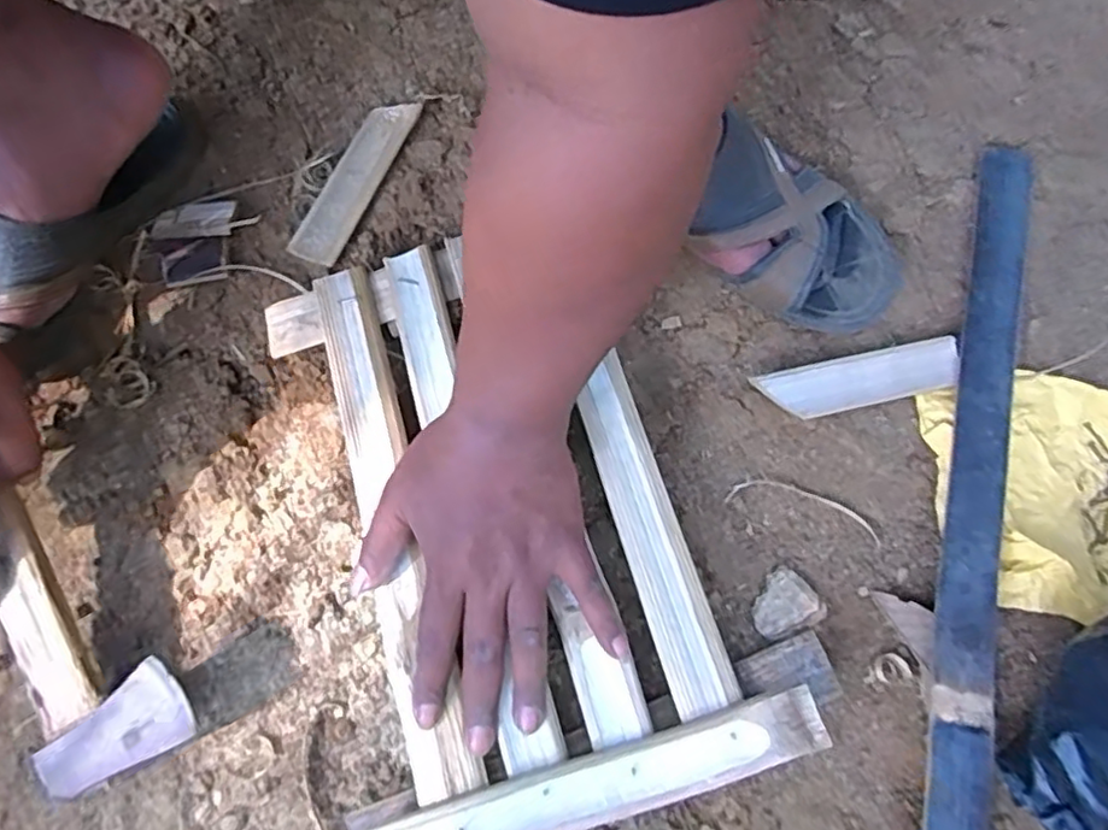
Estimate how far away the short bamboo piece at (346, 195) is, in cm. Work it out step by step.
Endpoints: (405, 103), (307, 265)
Physical size ≈ 14.1 cm
Size in the image = √((405 − 307)² + (265 − 103)²) = 189 px
Focal length ≈ 730 px
Distance from the camera = focal length × physical size ÷ size in the image = 730 × 14.1 ÷ 189 = 54.5 cm
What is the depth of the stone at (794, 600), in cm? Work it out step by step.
Endpoints: (755, 629), (811, 586)
Physical size ≈ 4.2 cm
Size in the image = √((811 − 755)² + (629 − 586)²) = 71 px
Distance from the camera = focal length × physical size ÷ size in the image = 730 × 4.2 ÷ 71 = 43.2 cm
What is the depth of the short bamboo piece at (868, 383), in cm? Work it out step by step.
Endpoints: (763, 396), (959, 353)
Physical size ≈ 12.9 cm
Size in the image = √((959 − 763)² + (396 − 353)²) = 201 px
Distance from the camera = focal length × physical size ÷ size in the image = 730 × 12.9 ÷ 201 = 46.9 cm
